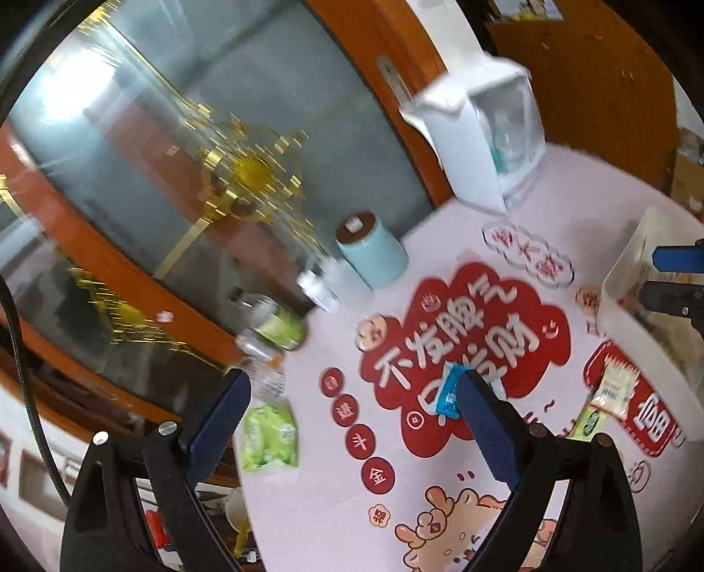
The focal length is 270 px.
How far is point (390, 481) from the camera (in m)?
0.333
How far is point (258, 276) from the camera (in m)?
0.581
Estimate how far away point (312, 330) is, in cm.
60.8
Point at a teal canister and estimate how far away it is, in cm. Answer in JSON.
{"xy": [377, 257], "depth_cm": 51.4}
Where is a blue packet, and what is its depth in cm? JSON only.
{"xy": [445, 406], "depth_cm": 34.9}
